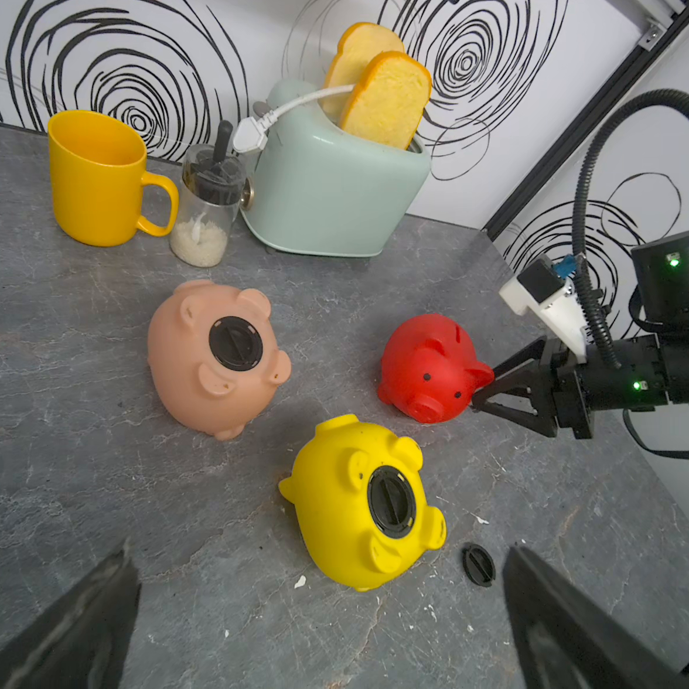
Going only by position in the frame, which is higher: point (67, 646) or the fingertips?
the fingertips
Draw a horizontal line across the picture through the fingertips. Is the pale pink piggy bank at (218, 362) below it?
no
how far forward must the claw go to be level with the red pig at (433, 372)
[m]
0.294m
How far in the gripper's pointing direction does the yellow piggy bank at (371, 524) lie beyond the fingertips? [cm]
12.3cm
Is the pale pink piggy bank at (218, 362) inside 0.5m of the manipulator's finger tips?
yes
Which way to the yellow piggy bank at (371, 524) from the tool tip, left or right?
right
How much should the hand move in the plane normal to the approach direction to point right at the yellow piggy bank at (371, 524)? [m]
right 0.035m, down 0.135m
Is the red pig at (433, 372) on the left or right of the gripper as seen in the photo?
right
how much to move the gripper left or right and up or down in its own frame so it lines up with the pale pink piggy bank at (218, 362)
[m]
left 0.073m, down 0.056m
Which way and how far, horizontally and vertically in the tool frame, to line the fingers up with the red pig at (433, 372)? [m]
right 0.121m, down 0.127m
